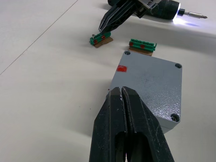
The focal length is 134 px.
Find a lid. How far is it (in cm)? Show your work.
Location: (152, 87)
Opposite edges: (111, 82), (180, 100)
Size in pixels = √((180 - 111)² + (100 - 82)²) = 71 px
Real size ≈ 7.1 cm
Distance from the camera = focal length × real size / size in pixels = 134 × 7.1 / 71 = 13.4 cm
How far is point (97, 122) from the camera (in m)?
0.06
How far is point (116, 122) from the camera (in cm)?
6.1
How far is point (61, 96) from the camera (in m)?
0.18
